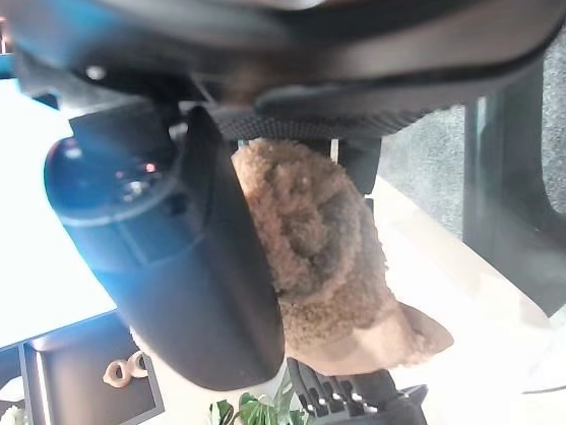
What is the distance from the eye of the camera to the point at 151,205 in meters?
0.055

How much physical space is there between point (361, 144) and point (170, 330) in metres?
0.080

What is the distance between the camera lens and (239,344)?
0.081 meters

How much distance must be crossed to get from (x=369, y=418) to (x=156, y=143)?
17.4 centimetres

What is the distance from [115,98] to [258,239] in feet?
0.152

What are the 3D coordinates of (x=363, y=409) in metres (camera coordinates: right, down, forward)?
(0.044, 0.107, 0.163)

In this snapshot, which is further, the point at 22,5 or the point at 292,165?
the point at 292,165

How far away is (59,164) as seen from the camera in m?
0.056

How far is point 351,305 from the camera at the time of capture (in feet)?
0.371

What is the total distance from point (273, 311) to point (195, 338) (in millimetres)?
24

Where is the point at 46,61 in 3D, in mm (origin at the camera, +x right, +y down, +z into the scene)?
(-37, -24, 49)

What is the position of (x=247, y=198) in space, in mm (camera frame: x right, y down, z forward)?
(-10, -4, 88)

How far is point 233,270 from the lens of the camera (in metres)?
0.072

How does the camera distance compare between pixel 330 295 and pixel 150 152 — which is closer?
pixel 150 152

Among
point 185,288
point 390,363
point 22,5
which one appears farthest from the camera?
point 390,363

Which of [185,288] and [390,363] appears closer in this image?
[185,288]

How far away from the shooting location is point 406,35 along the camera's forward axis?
0.048 meters

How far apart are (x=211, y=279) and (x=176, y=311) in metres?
0.011

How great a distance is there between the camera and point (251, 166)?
90 millimetres

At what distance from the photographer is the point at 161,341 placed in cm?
7.4

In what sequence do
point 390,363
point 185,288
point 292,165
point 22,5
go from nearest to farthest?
point 22,5
point 185,288
point 292,165
point 390,363

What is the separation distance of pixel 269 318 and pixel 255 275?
0.016m

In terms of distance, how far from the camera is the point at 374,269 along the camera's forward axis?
0.114 meters
